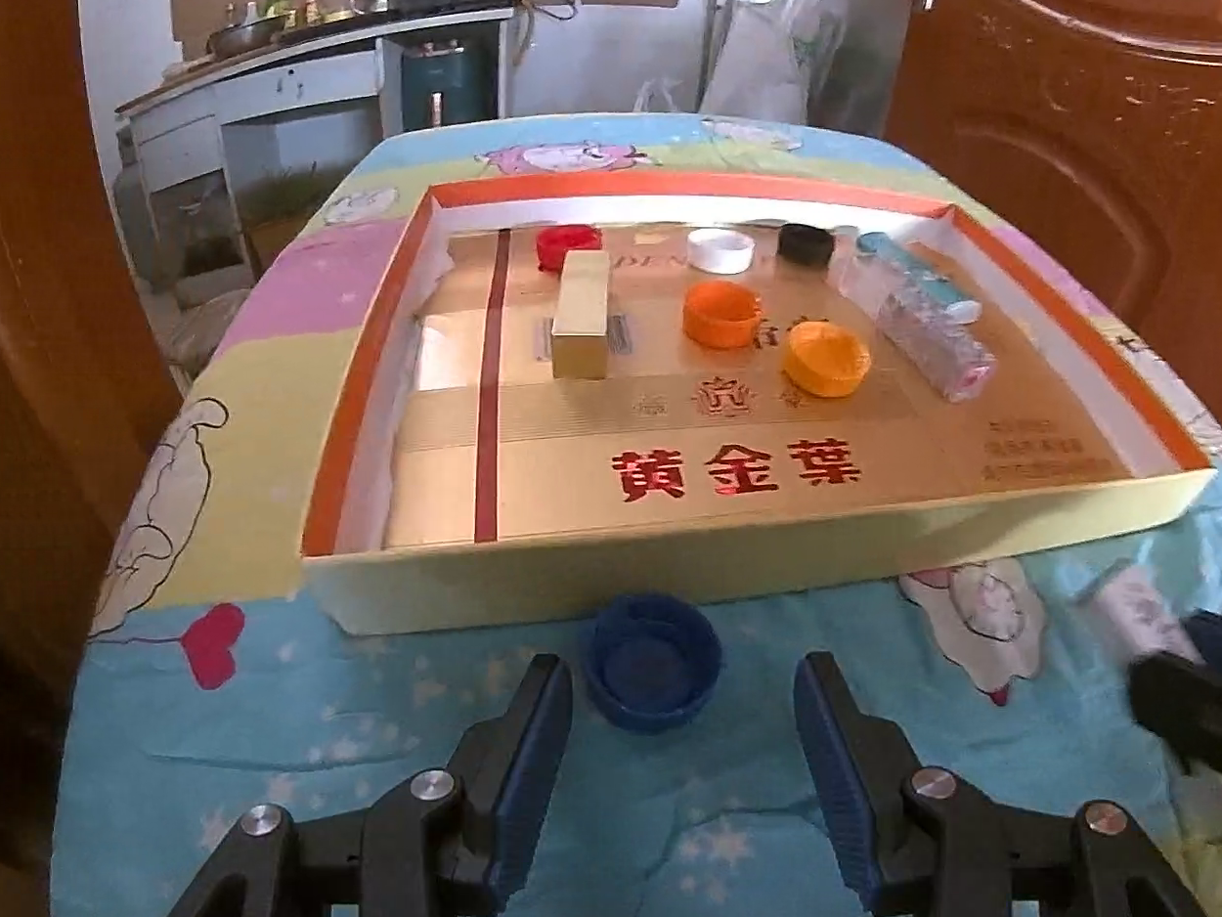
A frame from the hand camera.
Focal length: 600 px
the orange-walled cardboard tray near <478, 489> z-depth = 16.4 cm
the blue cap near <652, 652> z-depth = 13.3 cm
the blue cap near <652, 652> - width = 3.0 cm
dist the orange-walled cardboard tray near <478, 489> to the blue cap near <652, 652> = 7.1 cm
